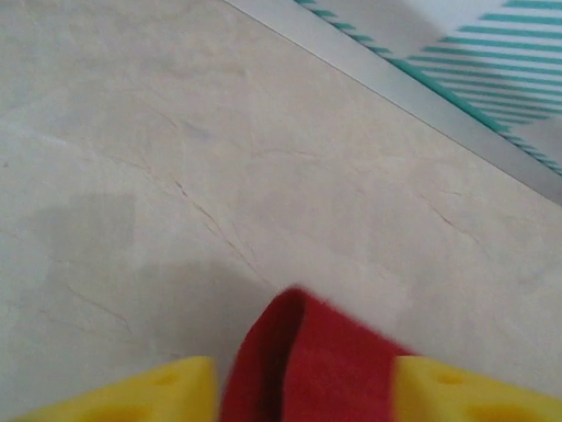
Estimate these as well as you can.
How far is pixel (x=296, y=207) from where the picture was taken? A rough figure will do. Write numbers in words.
One hundred ninety-seven millimetres
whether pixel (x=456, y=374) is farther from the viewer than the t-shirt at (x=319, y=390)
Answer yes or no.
No
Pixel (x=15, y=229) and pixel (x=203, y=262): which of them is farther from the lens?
Pixel (x=203, y=262)
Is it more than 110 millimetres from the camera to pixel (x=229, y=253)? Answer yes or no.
Yes
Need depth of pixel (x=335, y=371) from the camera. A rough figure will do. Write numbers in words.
One hundred seventy-seven millimetres
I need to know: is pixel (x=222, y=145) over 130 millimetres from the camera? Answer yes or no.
Yes
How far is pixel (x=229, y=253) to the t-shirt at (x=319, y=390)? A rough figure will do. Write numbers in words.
Sixty-seven millimetres
